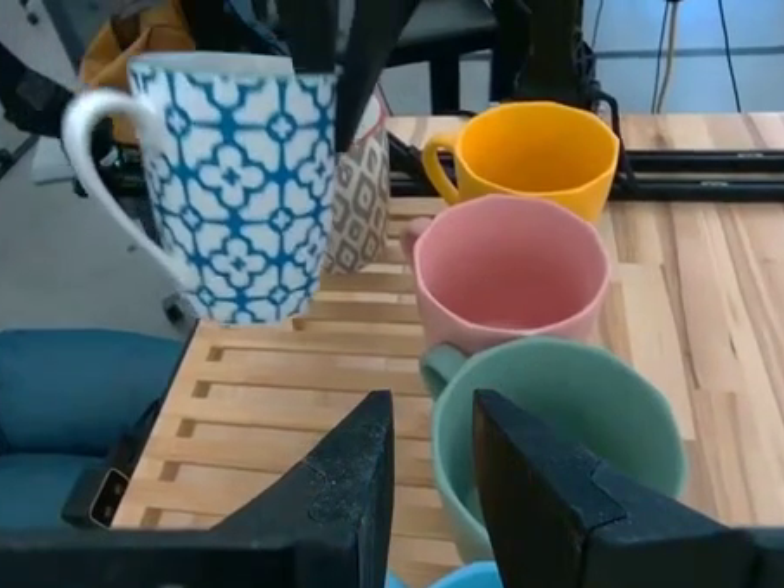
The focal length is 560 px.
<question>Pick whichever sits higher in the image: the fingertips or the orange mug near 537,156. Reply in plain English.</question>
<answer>The orange mug near 537,156 is higher in the image.</answer>
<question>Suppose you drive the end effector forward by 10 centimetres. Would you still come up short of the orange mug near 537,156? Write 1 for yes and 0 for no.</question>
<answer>1</answer>
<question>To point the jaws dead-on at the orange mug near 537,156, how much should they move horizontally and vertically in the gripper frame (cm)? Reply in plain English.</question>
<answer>You point straight at the orange mug near 537,156 after moving 8.2 centimetres to the right and 2.6 centimetres up.</answer>
